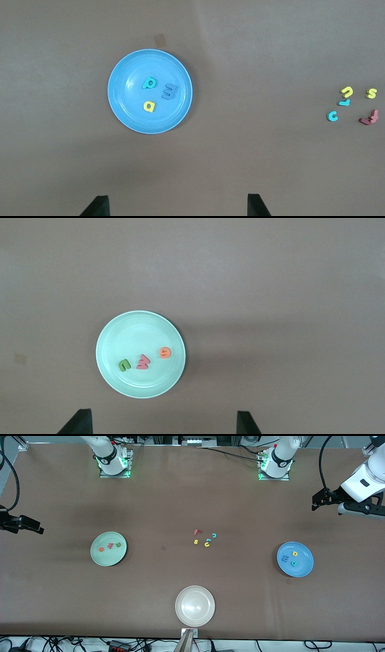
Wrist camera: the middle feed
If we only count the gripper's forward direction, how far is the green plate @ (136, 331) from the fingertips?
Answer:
About 0.394 m.
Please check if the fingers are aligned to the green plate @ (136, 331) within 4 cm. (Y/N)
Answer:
N.
